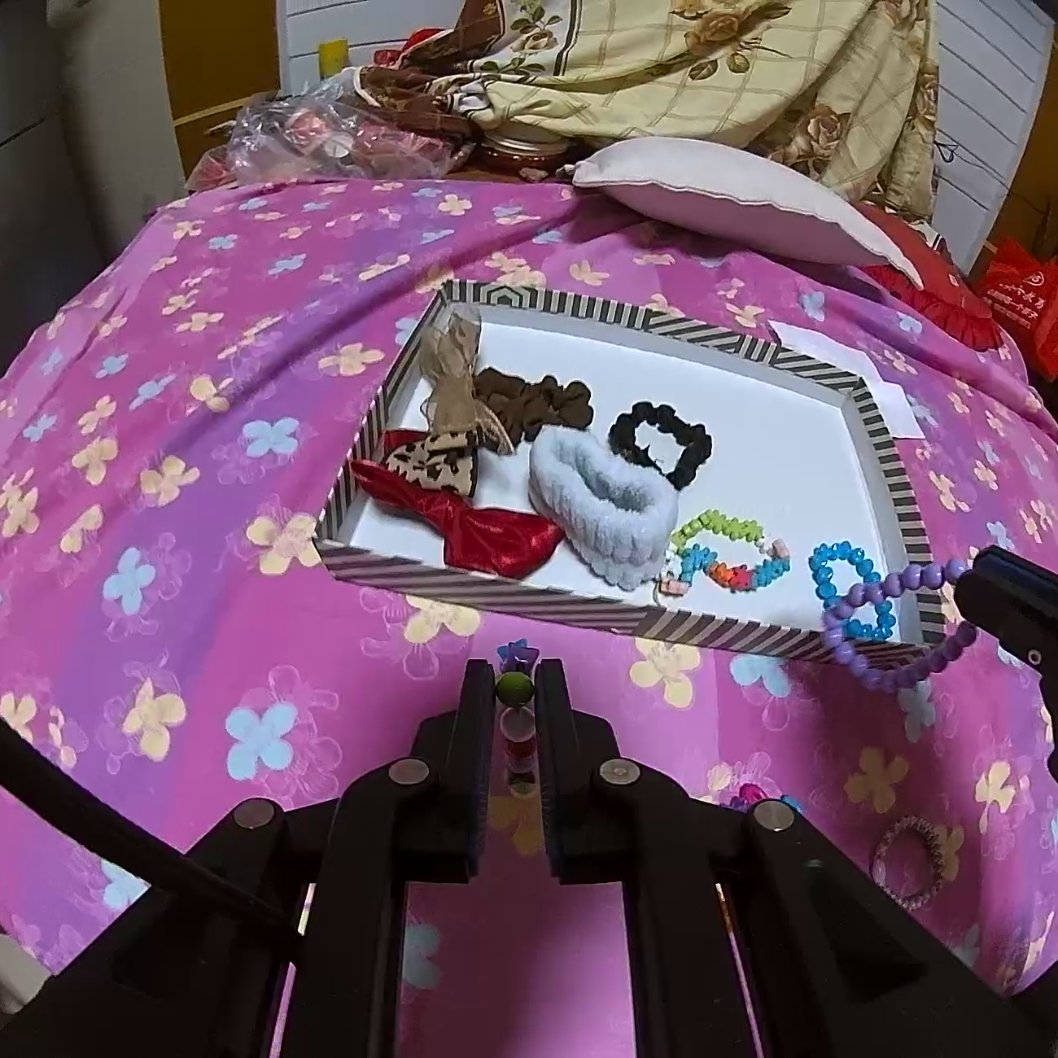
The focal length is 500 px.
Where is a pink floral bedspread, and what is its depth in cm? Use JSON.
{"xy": [170, 640], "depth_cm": 21.0}
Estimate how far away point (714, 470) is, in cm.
28.8
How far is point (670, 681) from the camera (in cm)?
22.1
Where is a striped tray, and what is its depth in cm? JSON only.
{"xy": [902, 523], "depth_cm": 25.3}
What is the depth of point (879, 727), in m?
0.208
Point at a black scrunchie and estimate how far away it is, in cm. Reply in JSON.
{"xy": [694, 439], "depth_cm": 28.5}
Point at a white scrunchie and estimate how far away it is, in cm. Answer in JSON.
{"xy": [618, 512], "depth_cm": 20.8}
